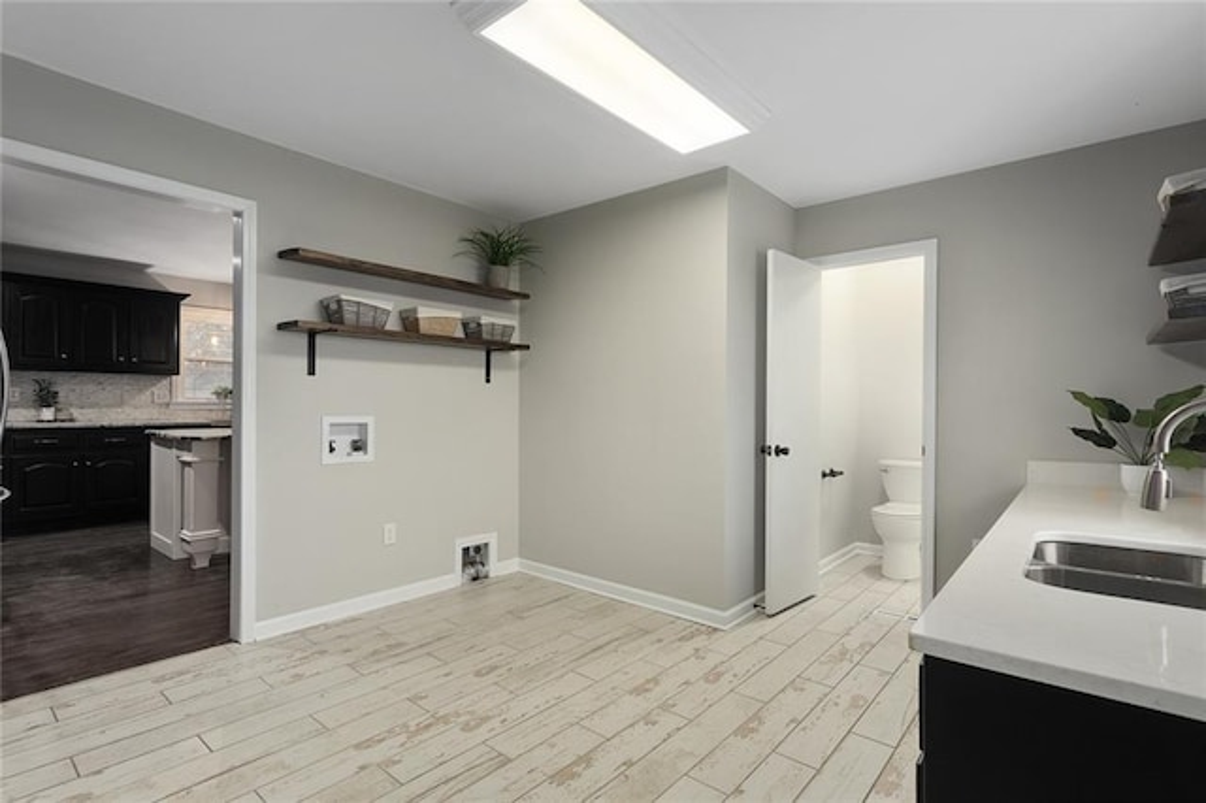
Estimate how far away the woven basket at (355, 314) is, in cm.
326.2
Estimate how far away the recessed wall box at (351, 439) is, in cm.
339.3
